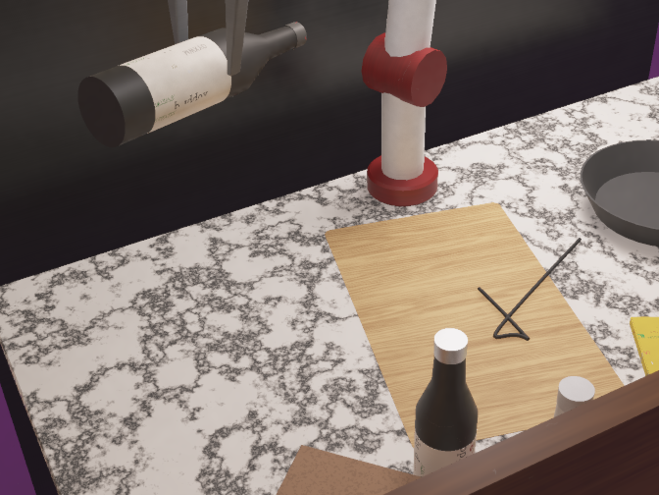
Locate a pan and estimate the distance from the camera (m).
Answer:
[642,189], 1.478 m

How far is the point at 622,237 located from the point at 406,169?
1.053ft

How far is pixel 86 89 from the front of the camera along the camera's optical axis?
3.292 ft

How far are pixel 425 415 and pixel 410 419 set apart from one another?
198 mm

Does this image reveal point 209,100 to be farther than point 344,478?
Yes

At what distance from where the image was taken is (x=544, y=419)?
1119 millimetres

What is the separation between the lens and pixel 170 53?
1040 millimetres

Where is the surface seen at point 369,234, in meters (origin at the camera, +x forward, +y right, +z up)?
(1.413, 0.057, 0.019)

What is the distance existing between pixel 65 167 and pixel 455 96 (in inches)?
27.66

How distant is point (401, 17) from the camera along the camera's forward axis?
1.322 meters

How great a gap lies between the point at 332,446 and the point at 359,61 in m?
0.738

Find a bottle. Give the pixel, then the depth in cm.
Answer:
(175,82), 102.2 cm

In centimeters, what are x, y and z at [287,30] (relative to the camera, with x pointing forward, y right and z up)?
(117.0, -5.0, 25.8)

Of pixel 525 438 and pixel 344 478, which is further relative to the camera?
pixel 344 478

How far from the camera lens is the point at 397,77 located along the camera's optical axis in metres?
1.348

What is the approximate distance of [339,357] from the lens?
1212mm

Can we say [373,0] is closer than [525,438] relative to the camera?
No

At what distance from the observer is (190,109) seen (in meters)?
1.054

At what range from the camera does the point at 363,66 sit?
4.539ft
